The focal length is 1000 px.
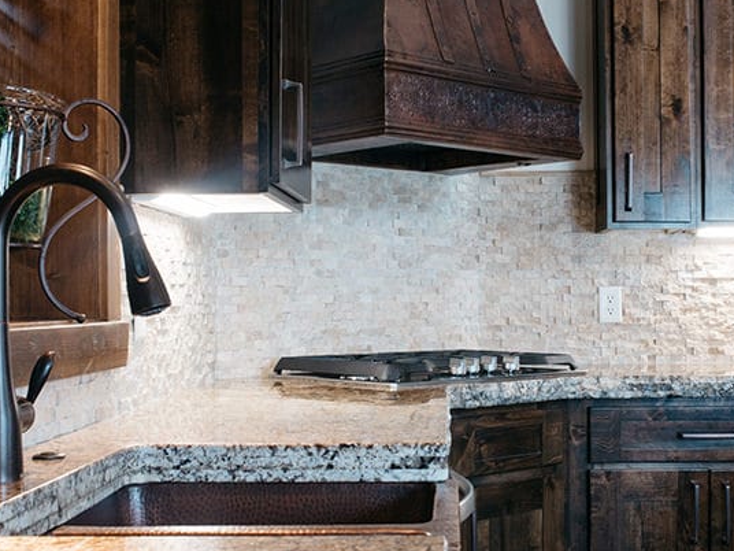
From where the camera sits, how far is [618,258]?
3.31m

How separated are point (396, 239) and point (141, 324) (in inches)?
46.0

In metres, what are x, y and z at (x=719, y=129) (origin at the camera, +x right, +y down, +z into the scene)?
(1.08, -0.45, 3.00)

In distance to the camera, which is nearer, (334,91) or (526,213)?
(334,91)

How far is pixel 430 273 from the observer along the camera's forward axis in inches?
130

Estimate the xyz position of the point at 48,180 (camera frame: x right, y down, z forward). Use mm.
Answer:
(-419, -125, 1367)

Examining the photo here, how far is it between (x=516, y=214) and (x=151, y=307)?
7.24 feet

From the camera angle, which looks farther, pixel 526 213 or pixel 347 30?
pixel 526 213

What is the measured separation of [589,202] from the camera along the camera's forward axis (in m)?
3.32

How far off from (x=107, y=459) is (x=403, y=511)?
47 centimetres

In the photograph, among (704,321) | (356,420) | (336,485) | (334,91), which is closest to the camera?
(336,485)

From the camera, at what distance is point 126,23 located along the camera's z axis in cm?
217

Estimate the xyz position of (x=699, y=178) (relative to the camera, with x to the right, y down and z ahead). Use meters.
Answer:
(1.02, -0.30, 3.00)

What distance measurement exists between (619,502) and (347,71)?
4.50 feet

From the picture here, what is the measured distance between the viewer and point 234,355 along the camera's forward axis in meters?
3.13

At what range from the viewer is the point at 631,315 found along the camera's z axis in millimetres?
3297

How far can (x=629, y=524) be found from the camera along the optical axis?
8.89ft

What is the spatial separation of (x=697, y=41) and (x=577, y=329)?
992mm

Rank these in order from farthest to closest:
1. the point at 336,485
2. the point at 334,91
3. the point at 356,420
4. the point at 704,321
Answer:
the point at 704,321 > the point at 334,91 > the point at 356,420 > the point at 336,485

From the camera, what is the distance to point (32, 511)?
1.28m

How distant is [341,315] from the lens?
3.23m

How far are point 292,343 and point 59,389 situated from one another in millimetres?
1415

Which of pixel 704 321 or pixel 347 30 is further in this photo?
pixel 704 321
